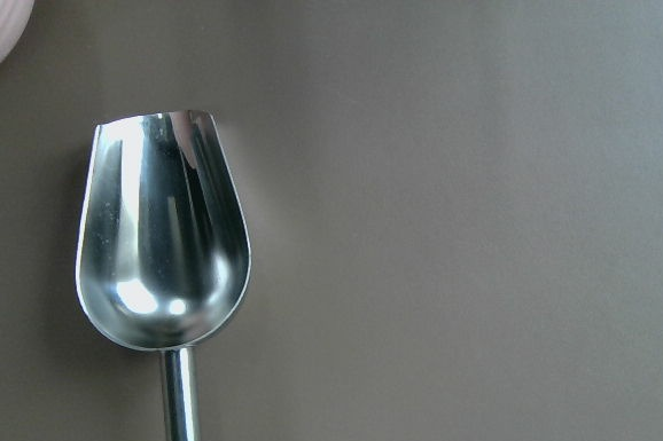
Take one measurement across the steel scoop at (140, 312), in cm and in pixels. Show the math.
True span ≈ 7.8 cm
Opposite edges: (81, 305), (224, 322)
Apparent span = √((224 - 81)² + (322 - 305)²) = 144 px
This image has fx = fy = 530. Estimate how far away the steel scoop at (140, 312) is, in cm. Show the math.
Distance from the camera = focal length × true span / apparent span = 530 × 7.8 / 144 = 28.7 cm
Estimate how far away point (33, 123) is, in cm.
33.0
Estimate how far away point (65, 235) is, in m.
0.332
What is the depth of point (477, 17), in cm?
33.5
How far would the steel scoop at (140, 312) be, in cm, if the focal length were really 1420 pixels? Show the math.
Distance from the camera = focal length × true span / apparent span = 1420 × 7.8 / 144 = 76.9 cm
